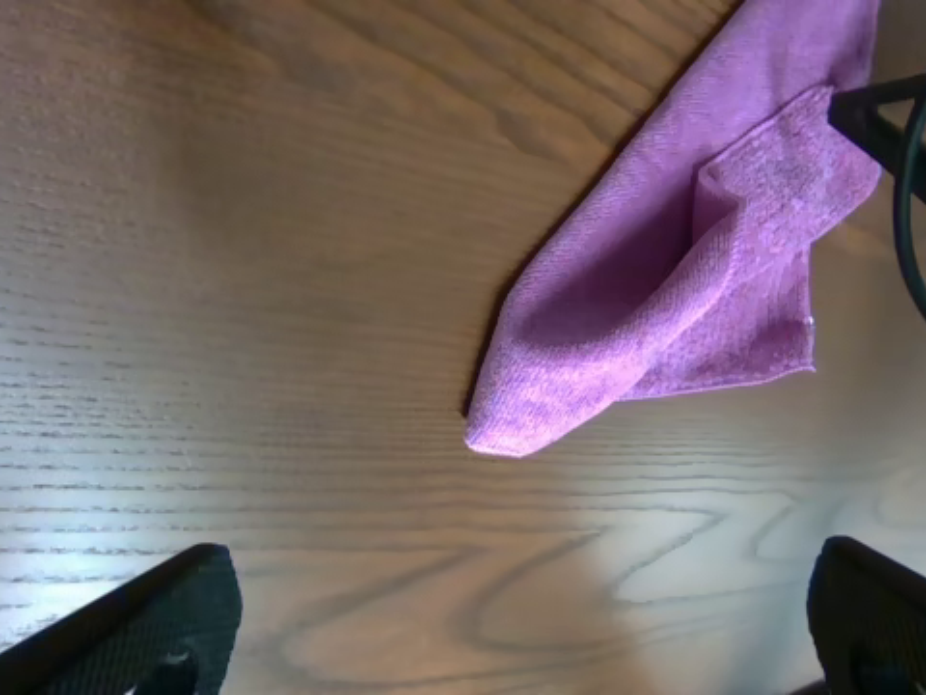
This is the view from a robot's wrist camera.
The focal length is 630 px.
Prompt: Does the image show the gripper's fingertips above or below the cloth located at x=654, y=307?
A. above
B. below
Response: B.

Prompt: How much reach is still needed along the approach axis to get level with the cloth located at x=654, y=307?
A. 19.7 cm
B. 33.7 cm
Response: A.

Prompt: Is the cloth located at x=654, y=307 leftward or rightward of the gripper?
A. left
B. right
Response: B.

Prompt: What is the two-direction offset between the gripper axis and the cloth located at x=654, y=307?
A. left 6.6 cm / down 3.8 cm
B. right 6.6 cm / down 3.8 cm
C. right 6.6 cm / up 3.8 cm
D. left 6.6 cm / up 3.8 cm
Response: B.

